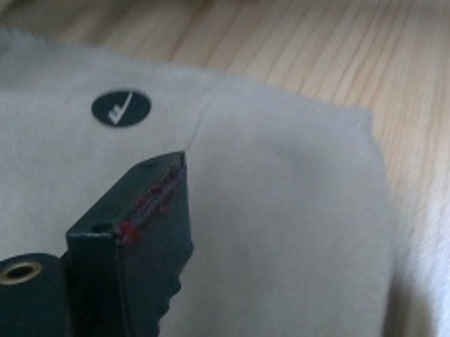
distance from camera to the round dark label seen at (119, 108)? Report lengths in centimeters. ~13.2 centimeters
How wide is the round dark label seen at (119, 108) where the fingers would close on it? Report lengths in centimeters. ~1.7 centimeters
